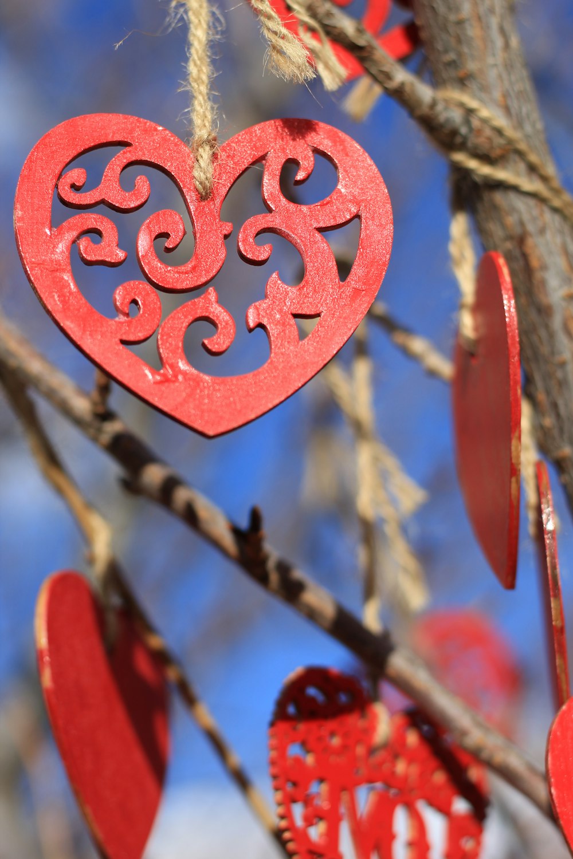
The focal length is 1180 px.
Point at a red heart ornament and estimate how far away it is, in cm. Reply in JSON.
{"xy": [205, 260], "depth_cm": 24.9}
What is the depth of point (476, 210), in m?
0.294
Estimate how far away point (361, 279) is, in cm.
24.7
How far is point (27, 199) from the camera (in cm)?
24.5
